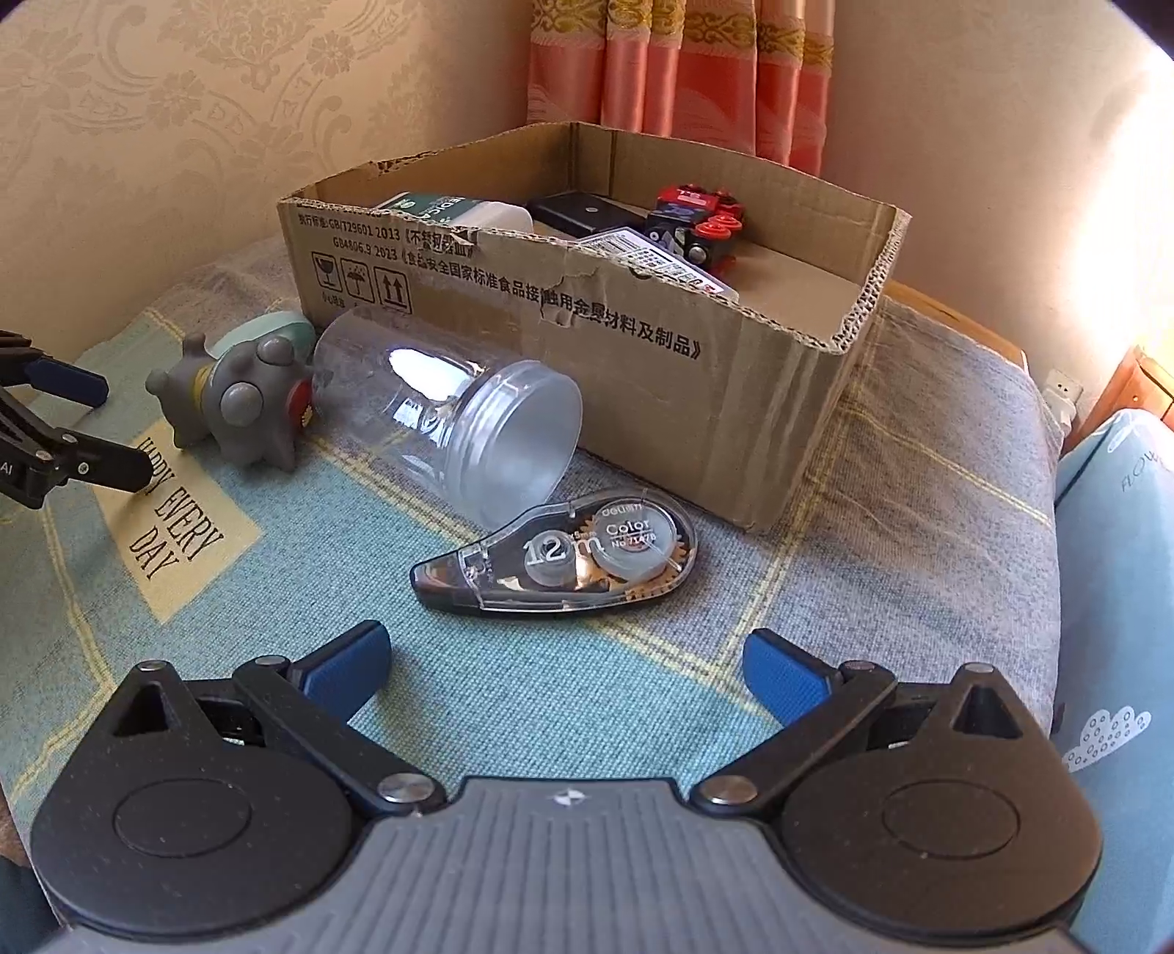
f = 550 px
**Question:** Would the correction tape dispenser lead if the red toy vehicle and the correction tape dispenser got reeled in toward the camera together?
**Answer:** Yes

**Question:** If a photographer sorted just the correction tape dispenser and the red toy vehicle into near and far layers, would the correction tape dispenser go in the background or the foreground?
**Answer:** The foreground

